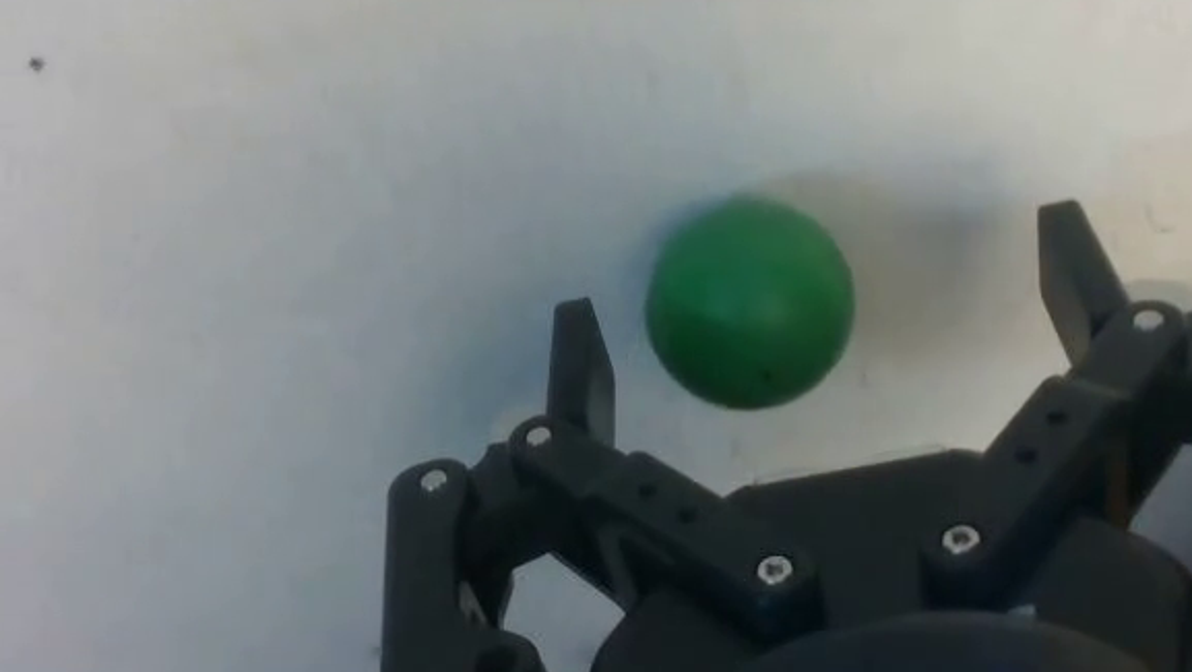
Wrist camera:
Edge to edge, the green ball spans 42 millimetres.
